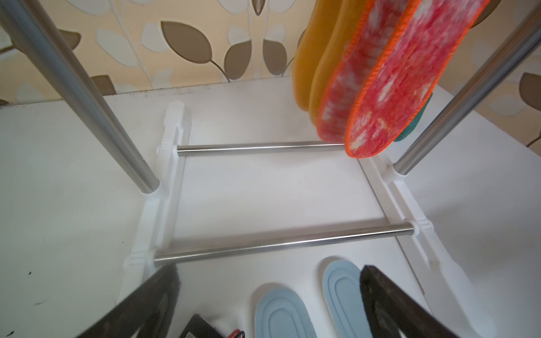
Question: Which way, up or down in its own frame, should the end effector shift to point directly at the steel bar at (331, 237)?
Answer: Down

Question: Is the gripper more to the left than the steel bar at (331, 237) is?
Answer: Yes

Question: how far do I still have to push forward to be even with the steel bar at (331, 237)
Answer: Roughly 12.8 cm

